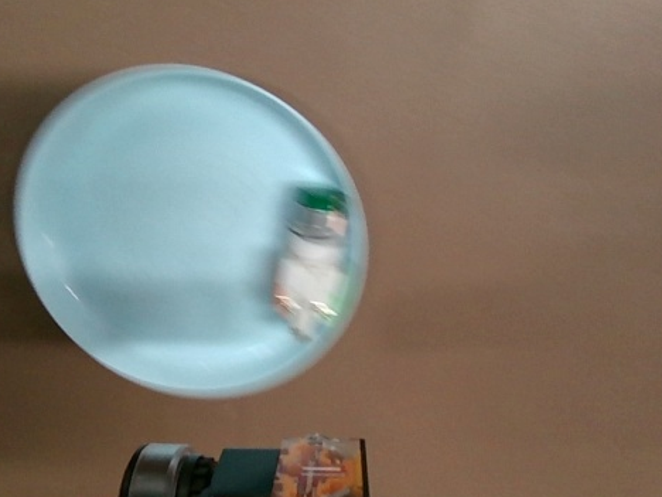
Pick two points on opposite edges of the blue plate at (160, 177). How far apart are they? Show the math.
Actual size ≈ 18.1 cm
Opposite edges: (118, 373), (260, 89)
Apparent size = √((260 - 118)² + (373 - 89)²) = 318 px
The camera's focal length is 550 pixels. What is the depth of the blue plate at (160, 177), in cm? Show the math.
Distance from the camera = focal length · actual size / apparent size = 550 · 18.1 / 318 = 31.3 cm
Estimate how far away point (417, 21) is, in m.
0.256
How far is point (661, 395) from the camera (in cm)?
35.3
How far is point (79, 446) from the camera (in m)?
0.388
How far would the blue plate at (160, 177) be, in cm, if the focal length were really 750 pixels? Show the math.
Distance from the camera = focal length · actual size / apparent size = 750 · 18.1 / 318 = 42.7 cm
